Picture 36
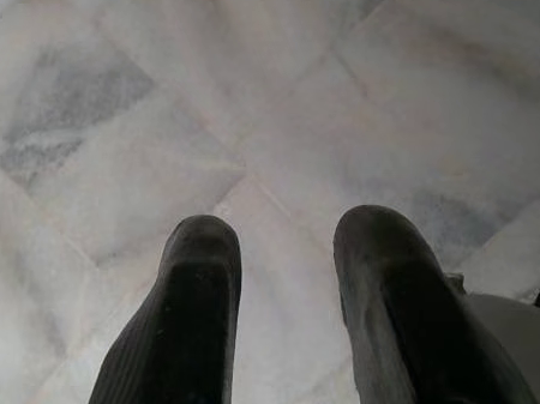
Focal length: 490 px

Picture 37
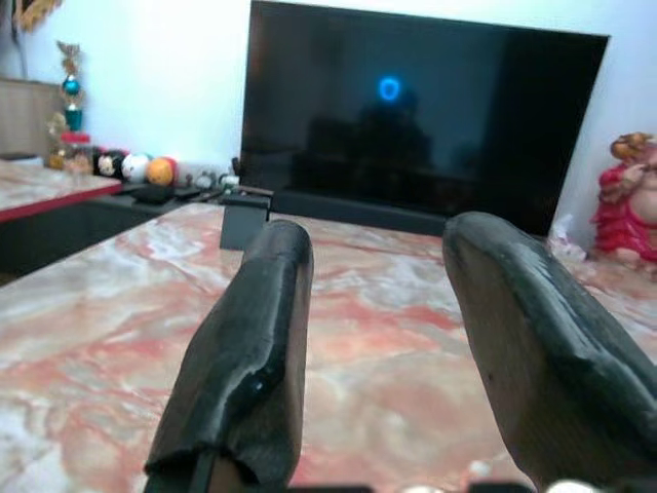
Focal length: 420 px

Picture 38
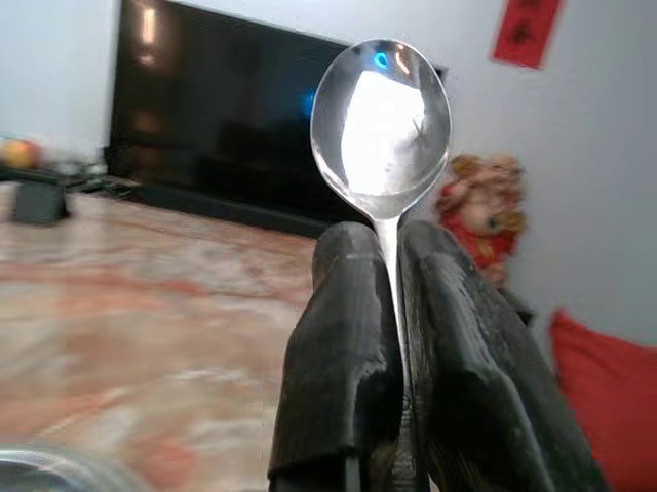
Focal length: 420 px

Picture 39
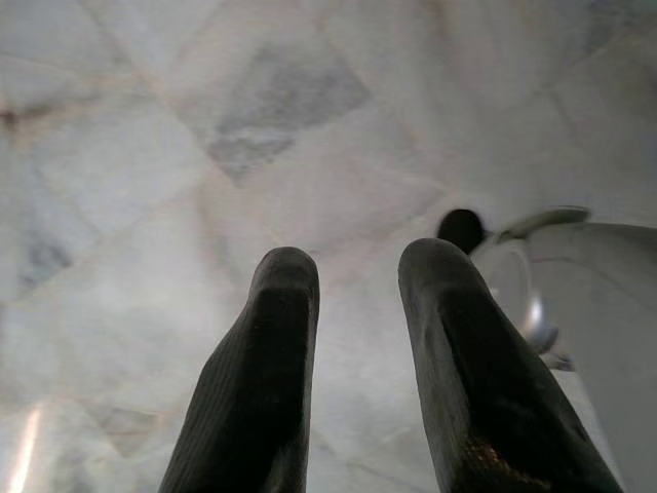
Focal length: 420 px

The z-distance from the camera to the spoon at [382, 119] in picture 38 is 11.8cm.
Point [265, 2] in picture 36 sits 66.8cm from the camera.
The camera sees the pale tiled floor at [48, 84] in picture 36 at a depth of 69.5cm.
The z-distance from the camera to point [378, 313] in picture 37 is 47.5cm.
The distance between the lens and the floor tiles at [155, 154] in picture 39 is 65.1cm.
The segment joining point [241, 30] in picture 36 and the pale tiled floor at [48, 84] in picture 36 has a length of 28.7cm.
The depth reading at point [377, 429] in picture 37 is 29.8cm.
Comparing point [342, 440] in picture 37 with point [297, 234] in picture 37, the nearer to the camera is point [297, 234] in picture 37.
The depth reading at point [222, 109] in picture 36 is 66.6cm.
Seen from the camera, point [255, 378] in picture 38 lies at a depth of 37.9cm.
